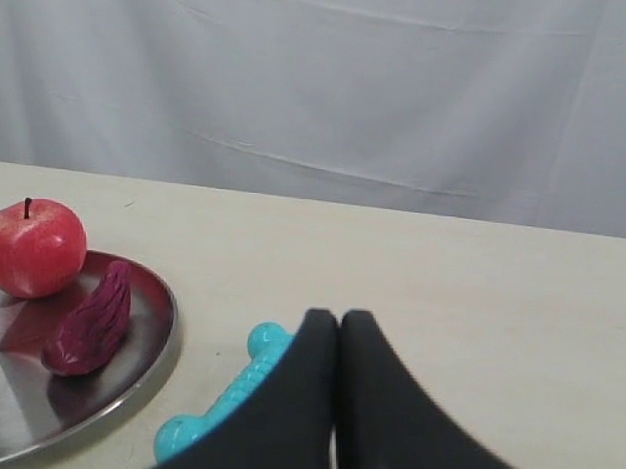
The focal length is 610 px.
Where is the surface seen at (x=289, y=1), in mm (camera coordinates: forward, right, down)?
(964, -38, -371)

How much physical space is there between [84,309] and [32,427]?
0.298ft

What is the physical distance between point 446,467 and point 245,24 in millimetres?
1005

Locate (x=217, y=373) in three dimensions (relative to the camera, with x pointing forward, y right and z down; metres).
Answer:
(0.458, -0.070, 0.102)

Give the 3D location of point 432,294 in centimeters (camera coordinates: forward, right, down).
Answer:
(56.0, 10.9, 5.4)

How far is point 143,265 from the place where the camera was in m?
0.557

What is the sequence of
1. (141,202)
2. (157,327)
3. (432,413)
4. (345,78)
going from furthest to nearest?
1. (345,78)
2. (141,202)
3. (157,327)
4. (432,413)

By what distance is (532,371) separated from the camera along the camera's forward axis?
1.532 ft

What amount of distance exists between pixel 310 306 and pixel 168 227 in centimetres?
21.9

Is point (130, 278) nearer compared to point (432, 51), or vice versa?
point (130, 278)

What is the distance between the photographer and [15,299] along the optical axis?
20.89 inches

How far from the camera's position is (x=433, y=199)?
1.078m

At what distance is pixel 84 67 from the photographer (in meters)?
1.049

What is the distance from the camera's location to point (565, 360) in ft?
1.574

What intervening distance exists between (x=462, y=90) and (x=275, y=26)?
32.0cm

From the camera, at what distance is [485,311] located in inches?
21.14

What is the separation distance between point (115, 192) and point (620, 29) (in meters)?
0.734

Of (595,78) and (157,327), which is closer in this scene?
(157,327)

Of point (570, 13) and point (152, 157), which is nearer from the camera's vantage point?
point (570, 13)

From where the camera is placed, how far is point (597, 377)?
18.22 inches

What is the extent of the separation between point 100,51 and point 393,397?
1.081m

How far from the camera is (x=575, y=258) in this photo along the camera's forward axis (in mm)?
626

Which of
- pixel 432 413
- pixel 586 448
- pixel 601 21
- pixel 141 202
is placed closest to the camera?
pixel 432 413
